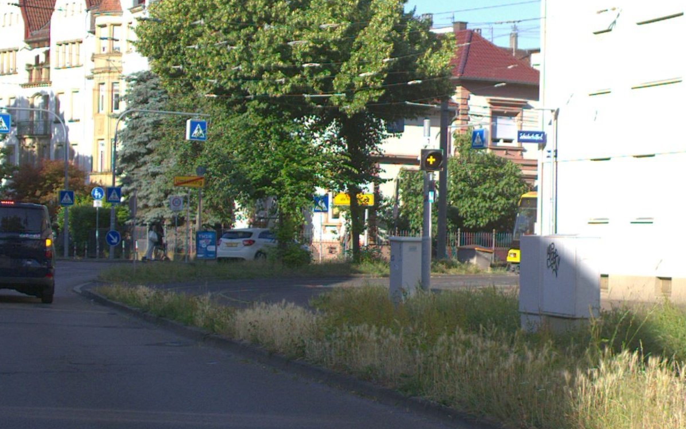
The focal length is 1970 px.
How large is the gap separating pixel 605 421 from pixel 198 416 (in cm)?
458

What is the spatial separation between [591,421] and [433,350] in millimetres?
5202

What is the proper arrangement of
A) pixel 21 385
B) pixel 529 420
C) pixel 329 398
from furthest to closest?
pixel 21 385 > pixel 329 398 > pixel 529 420

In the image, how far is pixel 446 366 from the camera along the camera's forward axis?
650 inches

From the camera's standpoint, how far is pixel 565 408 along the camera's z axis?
12902 mm

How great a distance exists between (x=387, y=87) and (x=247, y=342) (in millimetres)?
40173

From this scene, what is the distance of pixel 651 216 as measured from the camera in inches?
1744

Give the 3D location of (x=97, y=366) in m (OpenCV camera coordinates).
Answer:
(-2.69, 1.65, 21.56)

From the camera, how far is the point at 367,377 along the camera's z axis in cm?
1869

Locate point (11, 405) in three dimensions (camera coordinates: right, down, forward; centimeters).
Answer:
(-283, 162, 1680)

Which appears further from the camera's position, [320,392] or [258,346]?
[258,346]

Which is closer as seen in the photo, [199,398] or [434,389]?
[434,389]

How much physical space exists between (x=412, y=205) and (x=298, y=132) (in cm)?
874

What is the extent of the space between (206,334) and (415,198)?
44901 mm

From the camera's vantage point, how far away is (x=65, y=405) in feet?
55.4

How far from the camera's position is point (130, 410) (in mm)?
16478

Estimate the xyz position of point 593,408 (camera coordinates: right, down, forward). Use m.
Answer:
(1.60, 1.23, 12.49)

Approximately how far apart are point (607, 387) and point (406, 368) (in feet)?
15.0

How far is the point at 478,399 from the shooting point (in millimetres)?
15062

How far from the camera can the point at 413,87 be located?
6836cm

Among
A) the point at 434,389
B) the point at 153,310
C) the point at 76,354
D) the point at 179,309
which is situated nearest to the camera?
the point at 434,389

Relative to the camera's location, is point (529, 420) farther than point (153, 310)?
No

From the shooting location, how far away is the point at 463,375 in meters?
15.7
